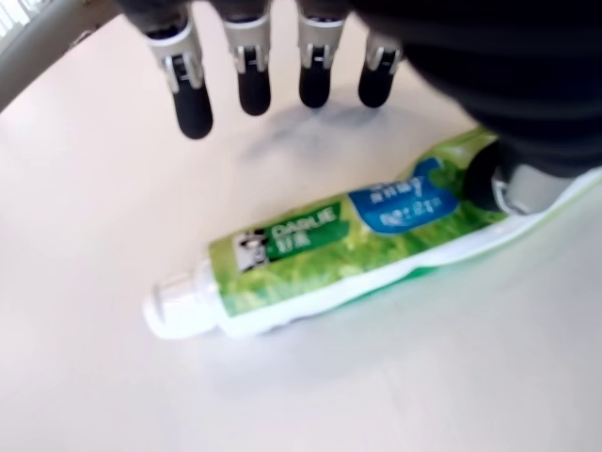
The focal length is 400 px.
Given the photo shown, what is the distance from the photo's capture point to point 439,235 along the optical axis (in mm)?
113

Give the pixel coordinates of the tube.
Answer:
(320, 254)

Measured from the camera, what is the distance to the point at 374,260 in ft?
0.367

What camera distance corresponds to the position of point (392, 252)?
0.368 ft
